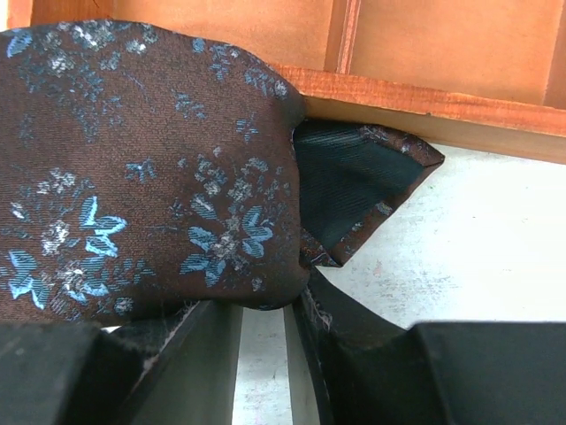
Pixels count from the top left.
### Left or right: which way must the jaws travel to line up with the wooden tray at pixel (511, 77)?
Right

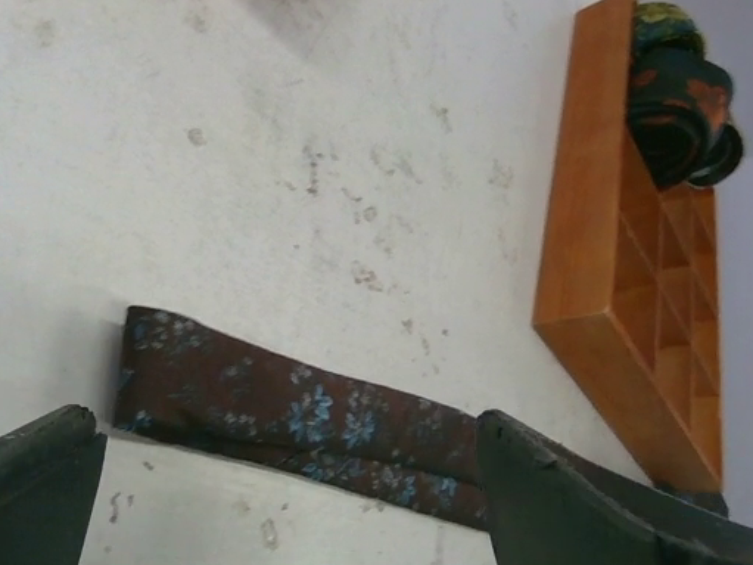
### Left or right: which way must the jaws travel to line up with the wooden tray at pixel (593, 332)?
Right

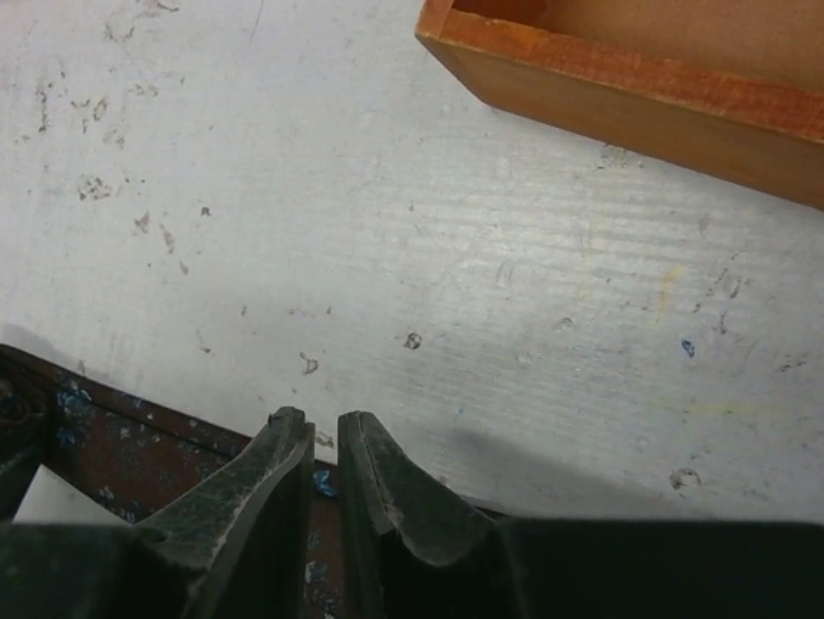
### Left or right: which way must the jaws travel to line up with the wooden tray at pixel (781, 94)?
Right

